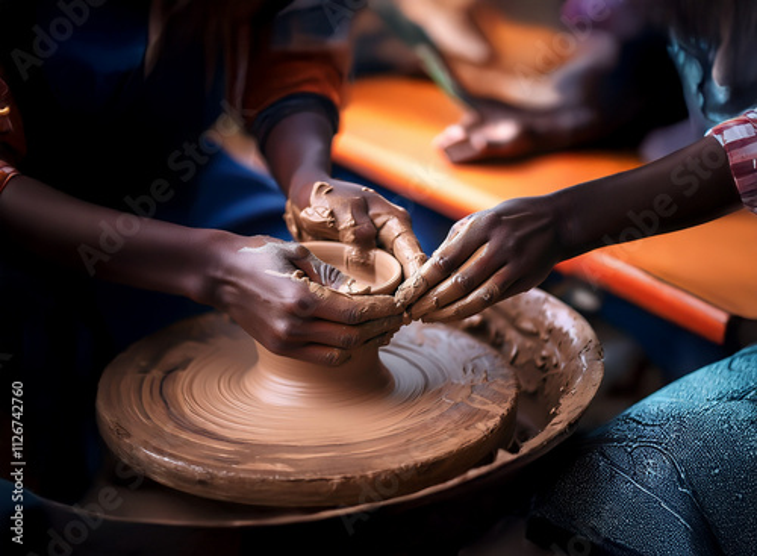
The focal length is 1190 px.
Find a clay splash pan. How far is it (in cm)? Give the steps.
Pixel: (536, 417)
Endpoints: (114, 512), (600, 367)
Size in pixels = sqrt((600 - 114)^2 + (512 - 367)^2) = 507 px
Physical size: about 41.0 cm
Depth = focal length * physical size / size in pixels = 1190 * 41.0 / 507 = 96.2 cm
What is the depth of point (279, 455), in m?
0.829
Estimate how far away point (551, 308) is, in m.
1.027
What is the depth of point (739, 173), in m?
0.918
